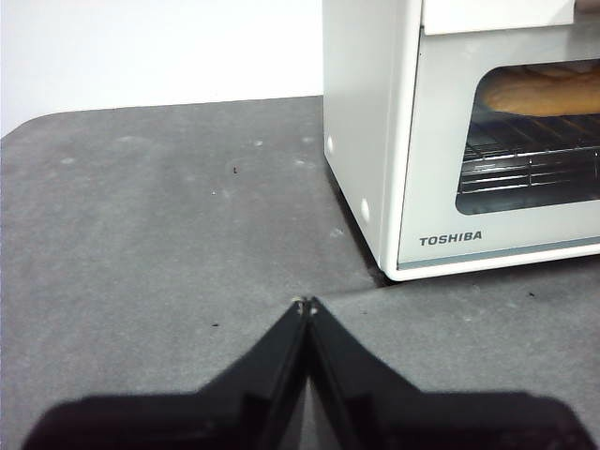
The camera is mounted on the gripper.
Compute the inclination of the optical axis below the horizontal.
33°
